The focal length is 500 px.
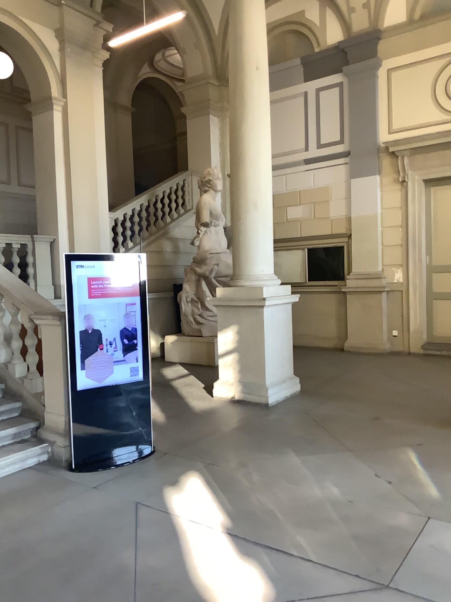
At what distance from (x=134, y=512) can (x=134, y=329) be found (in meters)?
1.71

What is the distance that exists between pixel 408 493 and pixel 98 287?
2.94m

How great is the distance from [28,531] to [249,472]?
5.38 ft

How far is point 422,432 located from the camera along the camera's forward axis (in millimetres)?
4691

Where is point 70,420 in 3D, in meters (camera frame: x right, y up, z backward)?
(-1.31, -1.08, -4.24)

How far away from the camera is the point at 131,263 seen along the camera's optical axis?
459 centimetres

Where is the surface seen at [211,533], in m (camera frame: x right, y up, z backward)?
(-0.08, -1.45, -3.03)

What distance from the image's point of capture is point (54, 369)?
4.47 metres

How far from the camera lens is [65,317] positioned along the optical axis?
440 cm

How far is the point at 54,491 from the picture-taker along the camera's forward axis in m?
3.71

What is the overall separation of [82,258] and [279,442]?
8.04 ft

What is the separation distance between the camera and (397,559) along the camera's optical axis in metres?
2.71

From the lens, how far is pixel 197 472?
13.0 feet

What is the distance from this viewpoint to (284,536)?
9.76ft

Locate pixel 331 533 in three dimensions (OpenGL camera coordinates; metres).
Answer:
(0.64, -1.43, -2.98)

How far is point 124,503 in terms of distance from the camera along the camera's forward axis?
3471 mm
